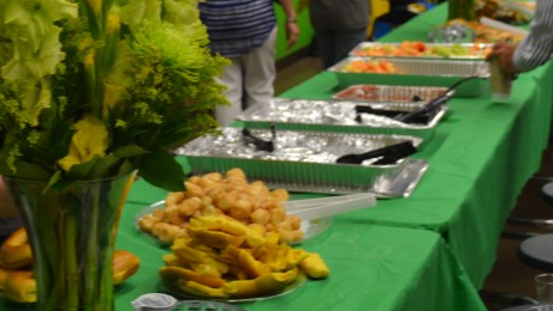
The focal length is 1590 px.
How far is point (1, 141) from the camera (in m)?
2.406
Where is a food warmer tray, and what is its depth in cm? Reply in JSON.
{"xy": [308, 160], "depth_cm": 330.9}
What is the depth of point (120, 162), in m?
2.437
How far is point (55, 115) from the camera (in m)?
2.392
